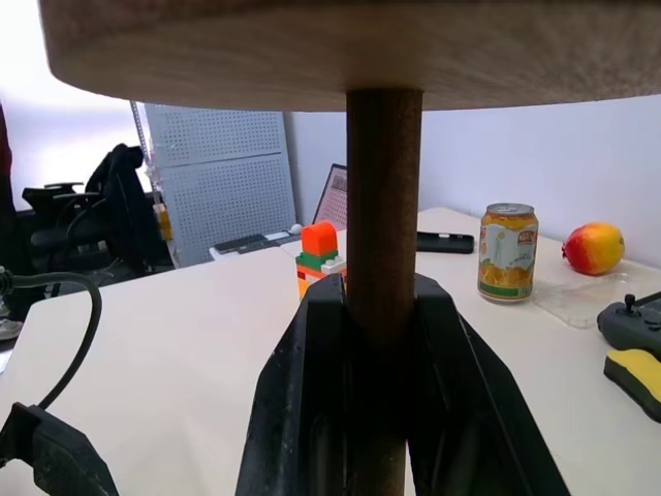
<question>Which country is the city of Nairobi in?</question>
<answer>Kenya</answer>
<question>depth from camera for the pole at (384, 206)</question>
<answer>6.7 centimeters</answer>
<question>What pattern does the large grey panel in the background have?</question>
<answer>It is covered in rows of small holes, like a pegboard.</answer>
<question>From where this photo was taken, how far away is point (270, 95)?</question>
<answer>7.0 centimeters</answer>
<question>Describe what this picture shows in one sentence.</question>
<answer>A black gripper holds a brown wooden rod below a broad wooden piece, over a white table with a drink can, a red and yellow fruit, toy bricks and a few other items.</answer>
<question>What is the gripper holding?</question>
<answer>A brown wooden rod</answer>
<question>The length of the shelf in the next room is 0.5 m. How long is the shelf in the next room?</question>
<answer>The shelf in the next room is 0.5 m long.</answer>
